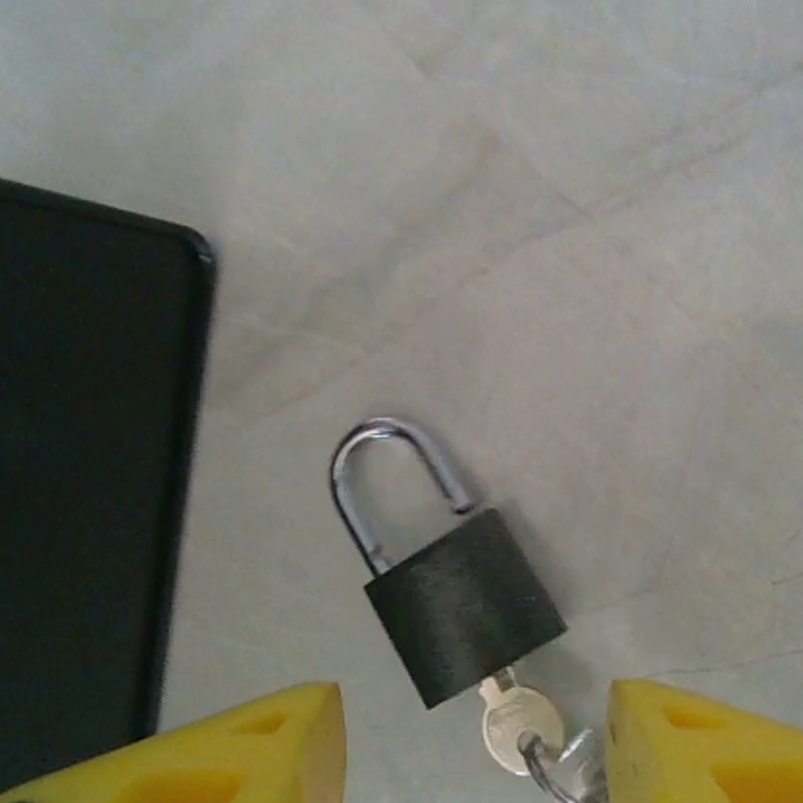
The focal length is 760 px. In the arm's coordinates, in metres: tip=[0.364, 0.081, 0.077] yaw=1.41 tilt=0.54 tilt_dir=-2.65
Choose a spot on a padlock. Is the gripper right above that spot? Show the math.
Padlock: pixel (463, 607)
Spot straight below the gripper: (579, 597)
Gap right in the picture ≈ -0.021 m
Gap up in the picture ≈ -0.001 m
Picture right, in the arm's axes = (cos(yaw), sin(yaw)) = (cos(1.41), sin(1.41)) = (0.160, 0.987)
Picture up, in the arm's axes = (-sin(yaw), cos(yaw)) = (-0.987, 0.160)
Move = gap right × picture right + gap up × picture up = -0.021 × (0.160, 0.987) + (-0.001) × (-0.987, 0.160) = (-0.002, -0.021) m
Goal = tip + move = (0.364, 0.081) + (-0.002, -0.021) = (0.362, 0.060) m
Length of the move = √((-0.002)² + (-0.021)²) = 0.021 m
Lined up (within 0.02 m)? 0.021 ≥ 0.02, so no
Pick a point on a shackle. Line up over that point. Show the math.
Shackle: pixel (382, 428)
Spot straight below the gripper: (579, 597)
Gap right in the picture ≈ -0.042 m
Gap up in the picture ≈ 0.035 m
Picture right, in the arm's axes = (cos(yaw), sin(yaw)) = (cos(1.41), sin(1.41)) = (0.160, 0.987)
Picture up, in the arm's axes = (-sin(yaw), cos(yaw)) = (-0.987, 0.160)
Move = gap right × picture right + gap up × picture up = -0.042 × (0.160, 0.987) + 0.035 × (-0.987, 0.160) = (-0.041, -0.036) m
Goal = tip + move = (0.364, 0.081) + (-0.041, -0.036) = (0.323, 0.045) m
Length of the move = √((-0.041)² + (-0.036)²) = 0.055 m
Lined up before the move (within 0.02 m)? 0.055 ≥ 0.02, so no
